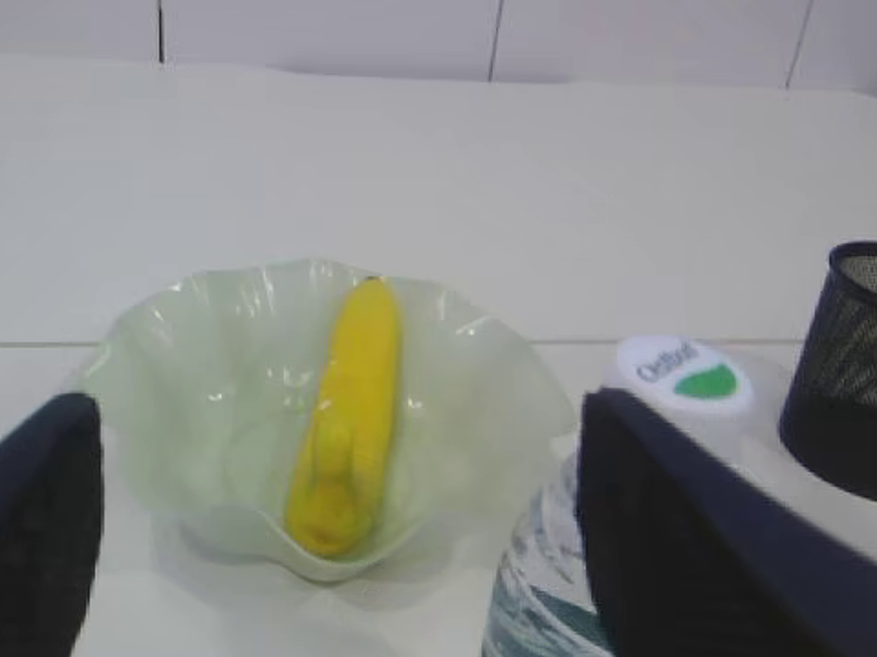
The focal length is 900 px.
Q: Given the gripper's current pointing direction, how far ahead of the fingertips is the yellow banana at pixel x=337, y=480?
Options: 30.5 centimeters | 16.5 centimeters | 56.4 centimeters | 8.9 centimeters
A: 16.5 centimeters
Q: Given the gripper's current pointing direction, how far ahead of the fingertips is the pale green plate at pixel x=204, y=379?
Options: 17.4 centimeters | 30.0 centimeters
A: 30.0 centimeters
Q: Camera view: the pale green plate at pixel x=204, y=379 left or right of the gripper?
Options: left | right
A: left
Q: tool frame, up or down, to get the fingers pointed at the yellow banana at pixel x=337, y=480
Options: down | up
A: down
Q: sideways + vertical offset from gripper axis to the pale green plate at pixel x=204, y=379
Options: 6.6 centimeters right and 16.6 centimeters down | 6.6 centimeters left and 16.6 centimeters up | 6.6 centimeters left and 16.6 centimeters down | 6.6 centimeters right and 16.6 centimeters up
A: 6.6 centimeters left and 16.6 centimeters down
